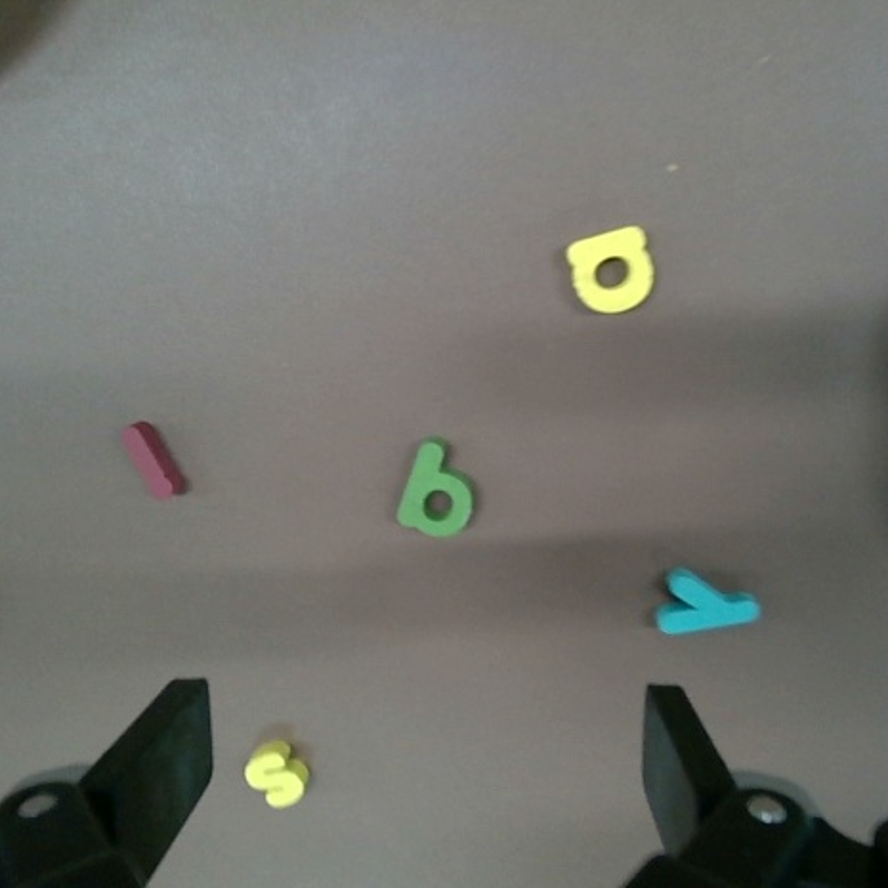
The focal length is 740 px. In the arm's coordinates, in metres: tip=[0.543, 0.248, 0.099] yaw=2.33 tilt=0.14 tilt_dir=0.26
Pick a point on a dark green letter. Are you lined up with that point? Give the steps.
Dark green letter: at (436, 489)
Spot straight below the gripper: (469, 527)
Offset right in the image: about -0.010 m
Offset up in the image: about 0.017 m
Image right, in the arm's axes = (cos(yaw), sin(yaw)) = (cos(2.33), sin(2.33)) = (-0.688, 0.725)
Image up, in the arm's axes = (-sin(yaw), cos(yaw)) = (-0.725, -0.688)
Move = offset right * image right + offset up * image up = -0.010 * (-0.688, 0.725) + 0.017 * (-0.725, -0.688) = (-0.005, -0.019) m
Goal = tip + move = (0.543, 0.248) + (-0.005, -0.019) = (0.538, 0.229) m
Length of the move = sqrt((-0.005)^2 + (-0.019)^2) = 0.01965 m
Lined up (within 0.02 m)? 0.01965 < 0.02, so yes
